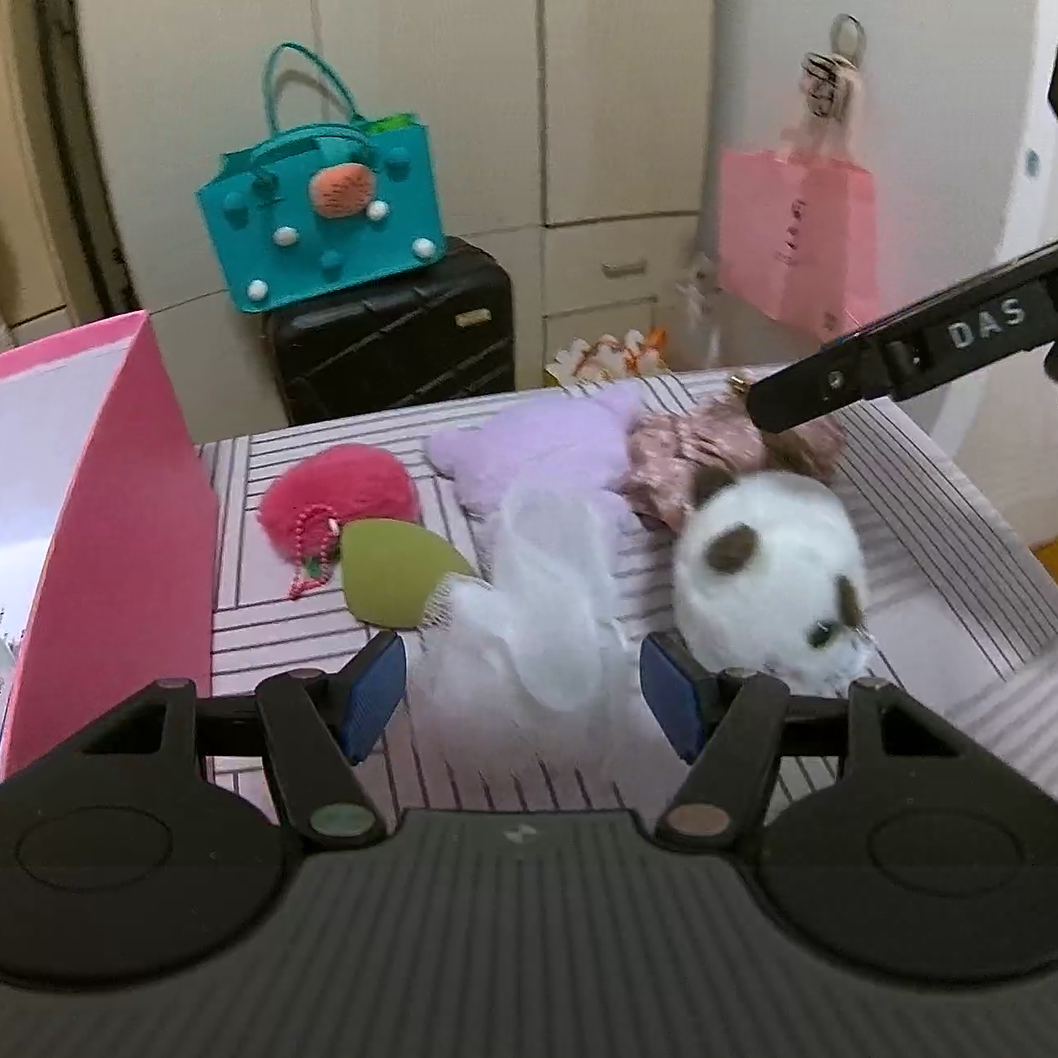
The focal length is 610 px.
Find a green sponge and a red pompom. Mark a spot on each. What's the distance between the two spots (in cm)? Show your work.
Green sponge: at (394, 563), depth ≈ 21.1 cm
Red pompom: at (353, 479), depth ≈ 23.4 cm
Difference across the image ≈ 3.7 cm
Depth difference = 23.4 - 21.1 = 2.3 cm
Straight-line distance = √(difference across the image² + depth difference²) = √(3.7² + 2.3²) = 4.4 cm
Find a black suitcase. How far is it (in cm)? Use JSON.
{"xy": [426, 336], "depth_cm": 80.2}
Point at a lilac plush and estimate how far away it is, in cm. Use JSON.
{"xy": [552, 442], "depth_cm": 25.4}
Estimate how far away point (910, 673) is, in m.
0.205
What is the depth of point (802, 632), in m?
0.163
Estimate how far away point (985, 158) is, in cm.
46.8
